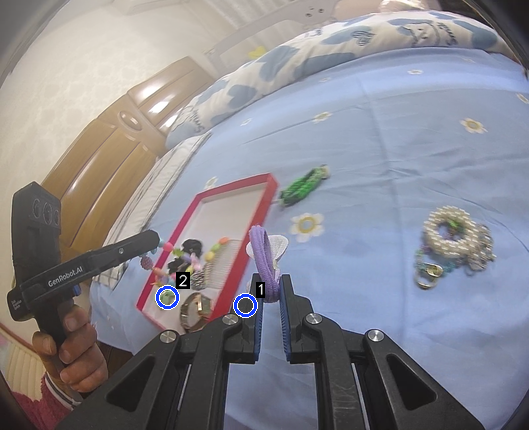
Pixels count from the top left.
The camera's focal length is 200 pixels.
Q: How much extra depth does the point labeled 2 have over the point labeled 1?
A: About 20.9 centimetres
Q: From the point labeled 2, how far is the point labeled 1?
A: About 27.6 centimetres
